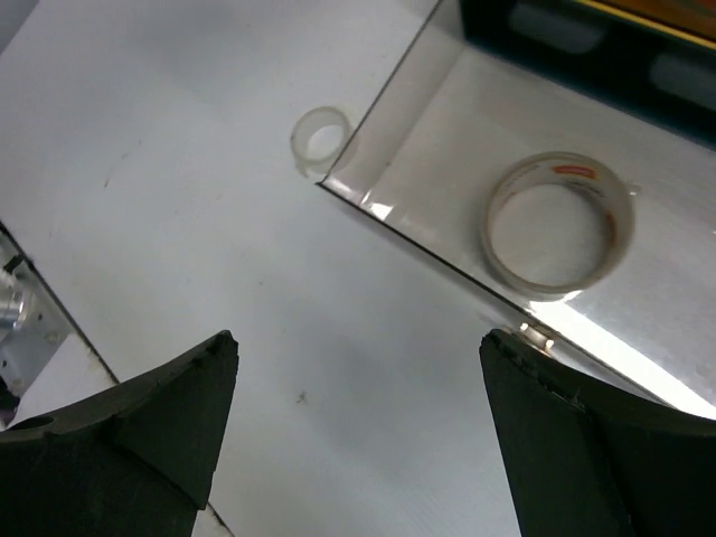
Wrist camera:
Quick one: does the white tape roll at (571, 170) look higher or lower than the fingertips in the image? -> higher
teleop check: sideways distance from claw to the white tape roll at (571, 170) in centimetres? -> right by 13.3
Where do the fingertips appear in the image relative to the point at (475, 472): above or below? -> above
